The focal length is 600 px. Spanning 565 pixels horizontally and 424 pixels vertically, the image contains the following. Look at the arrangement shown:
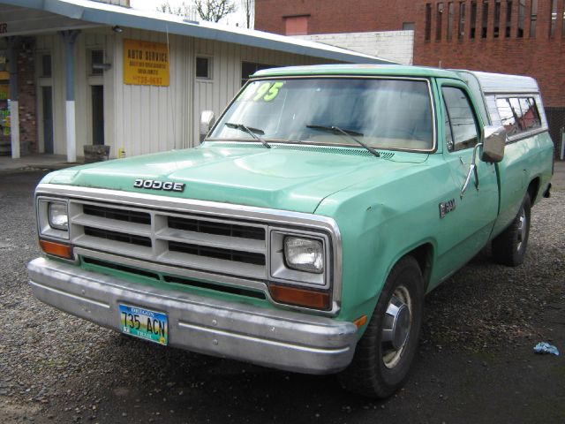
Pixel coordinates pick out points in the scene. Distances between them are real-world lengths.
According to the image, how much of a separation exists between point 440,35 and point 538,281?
90.8 ft

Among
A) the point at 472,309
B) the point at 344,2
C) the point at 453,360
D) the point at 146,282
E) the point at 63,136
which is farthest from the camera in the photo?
the point at 344,2

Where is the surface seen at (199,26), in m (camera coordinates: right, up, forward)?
(-2.20, 4.91, 15.73)

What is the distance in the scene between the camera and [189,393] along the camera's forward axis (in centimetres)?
356

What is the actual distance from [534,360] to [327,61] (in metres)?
19.3

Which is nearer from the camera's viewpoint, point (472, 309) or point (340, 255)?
point (340, 255)

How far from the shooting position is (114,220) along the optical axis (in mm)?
3363

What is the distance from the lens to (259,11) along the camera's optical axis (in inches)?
1529

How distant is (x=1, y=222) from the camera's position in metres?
8.34

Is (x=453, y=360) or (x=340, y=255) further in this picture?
(x=453, y=360)

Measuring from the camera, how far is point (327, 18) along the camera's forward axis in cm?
3600

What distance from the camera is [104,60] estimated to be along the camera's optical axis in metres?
15.9

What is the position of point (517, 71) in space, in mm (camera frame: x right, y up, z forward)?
(11511, 6846, 29156)

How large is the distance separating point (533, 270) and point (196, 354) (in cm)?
388

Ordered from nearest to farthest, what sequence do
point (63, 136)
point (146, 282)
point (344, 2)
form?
point (146, 282)
point (63, 136)
point (344, 2)

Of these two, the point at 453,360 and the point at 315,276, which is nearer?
the point at 315,276

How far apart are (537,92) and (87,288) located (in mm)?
5935

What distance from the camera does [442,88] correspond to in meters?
4.38

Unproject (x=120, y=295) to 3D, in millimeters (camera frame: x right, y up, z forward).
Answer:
(-862, -444, 3170)

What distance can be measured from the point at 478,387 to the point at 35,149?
17.6 metres

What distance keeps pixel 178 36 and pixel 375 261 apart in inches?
598

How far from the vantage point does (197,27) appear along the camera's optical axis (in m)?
15.6

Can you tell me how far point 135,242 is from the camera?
3.33 metres
